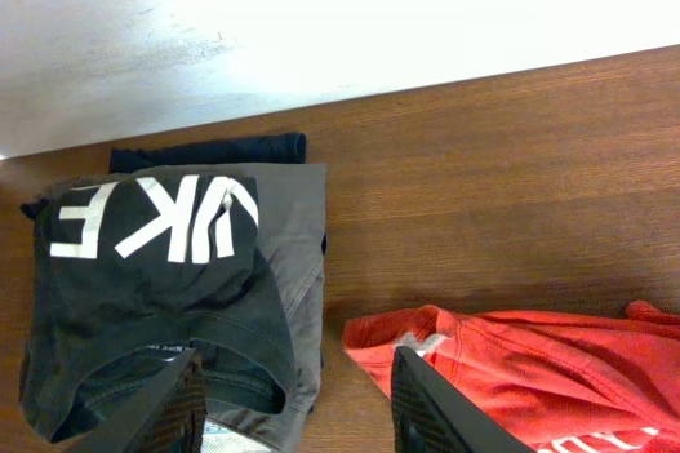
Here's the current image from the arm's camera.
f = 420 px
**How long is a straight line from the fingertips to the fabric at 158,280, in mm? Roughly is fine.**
296

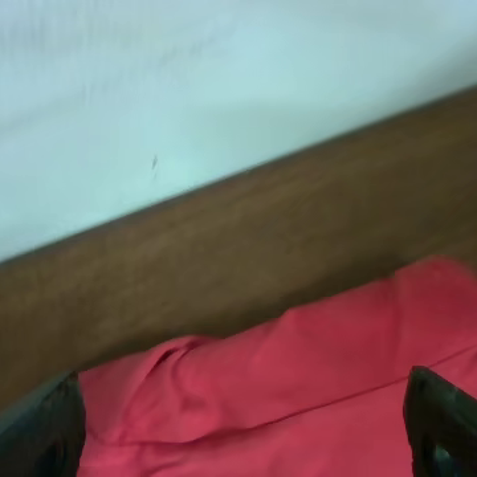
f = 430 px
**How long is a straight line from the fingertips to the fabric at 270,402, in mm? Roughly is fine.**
112

